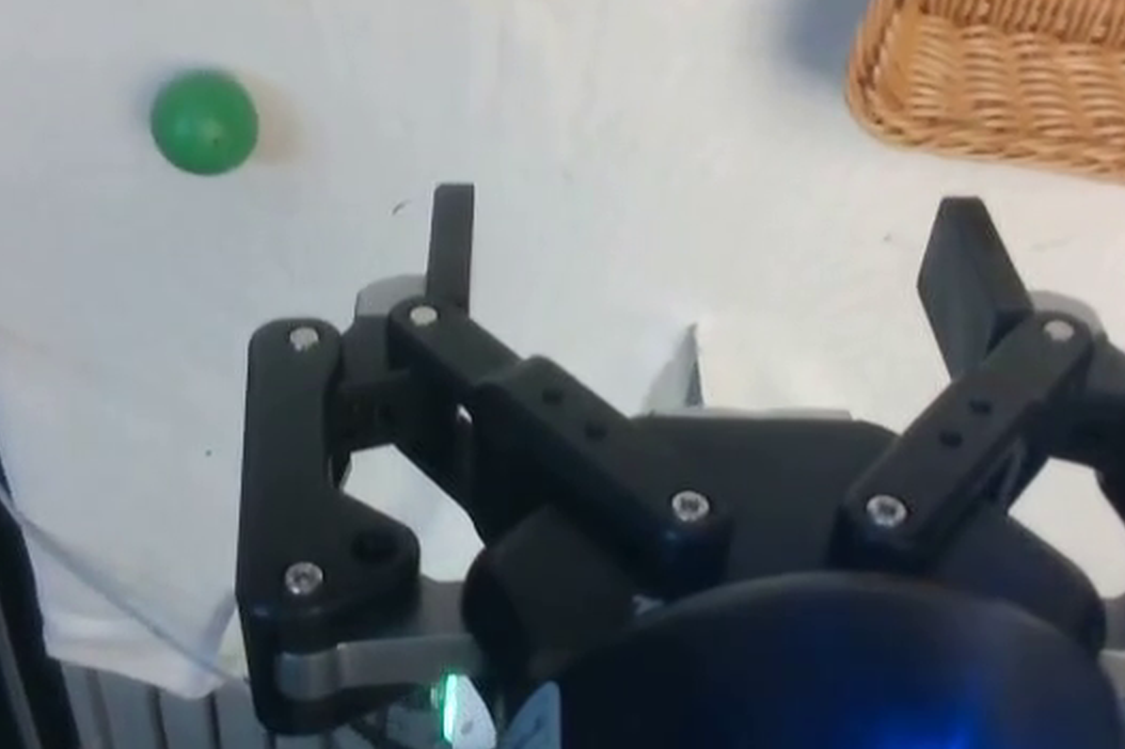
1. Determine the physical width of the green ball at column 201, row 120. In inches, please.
1.7 in
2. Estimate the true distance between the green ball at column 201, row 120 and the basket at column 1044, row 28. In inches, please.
13.3 in
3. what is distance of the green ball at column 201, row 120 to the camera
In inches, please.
21.1 in
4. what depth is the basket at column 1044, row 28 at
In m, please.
0.515 m
